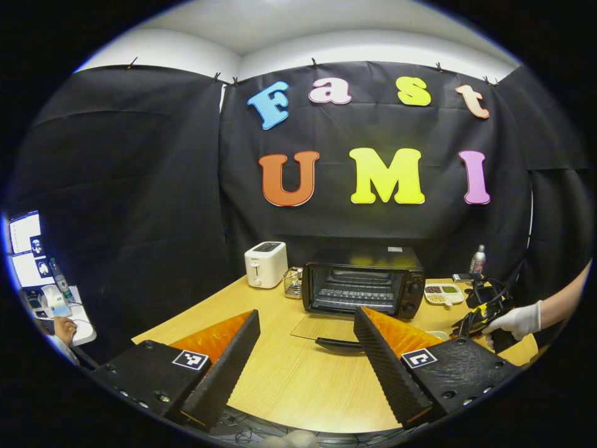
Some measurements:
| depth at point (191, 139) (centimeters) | 79.1 |
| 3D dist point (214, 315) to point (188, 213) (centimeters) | 55.1 |
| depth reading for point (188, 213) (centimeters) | 82.9 |
